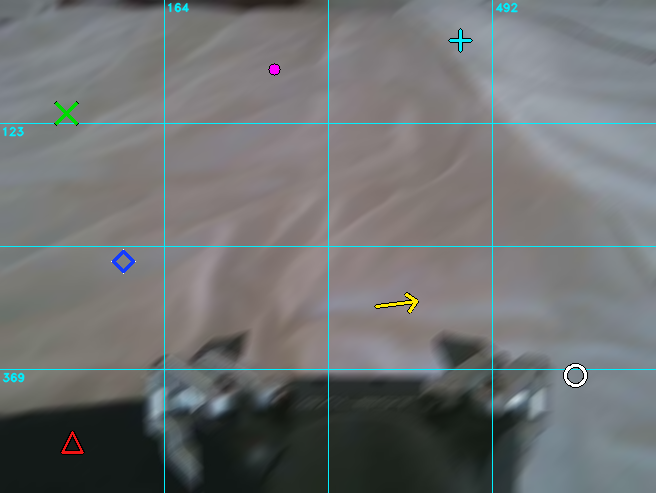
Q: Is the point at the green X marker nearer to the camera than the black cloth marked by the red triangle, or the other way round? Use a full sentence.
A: Comparing the black cloth marked by the red triangle and the point at the green X marker, the smaller distance from the camera belongs to the black cloth marked by the red triangle.
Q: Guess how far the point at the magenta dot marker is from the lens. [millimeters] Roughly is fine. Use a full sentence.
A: Judging by eye, the point at the magenta dot marker is 693 millimeters from the camera.
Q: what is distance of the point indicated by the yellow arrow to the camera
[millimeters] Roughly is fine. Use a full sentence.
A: Judging by eye, the point indicated by the yellow arrow is 266 millimeters from the camera.
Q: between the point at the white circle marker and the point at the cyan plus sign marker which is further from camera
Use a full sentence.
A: Of the point at the white circle marker and the point at the cyan plus sign marker, the camera is farther from the point at the cyan plus sign marker.
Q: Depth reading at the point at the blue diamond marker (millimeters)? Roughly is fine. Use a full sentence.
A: The camera's distance to the point at the blue diamond marker comes out to 310 millimeters.
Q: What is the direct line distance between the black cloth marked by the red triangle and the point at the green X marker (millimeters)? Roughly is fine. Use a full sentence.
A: distance from the black cloth marked by the red triangle to the point at the green X marker is roughly 488 millimeters
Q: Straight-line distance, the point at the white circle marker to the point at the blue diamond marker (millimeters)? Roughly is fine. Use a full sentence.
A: A straight line from the point at the white circle marker to the point at the blue diamond marker would be 316 millimeters long.
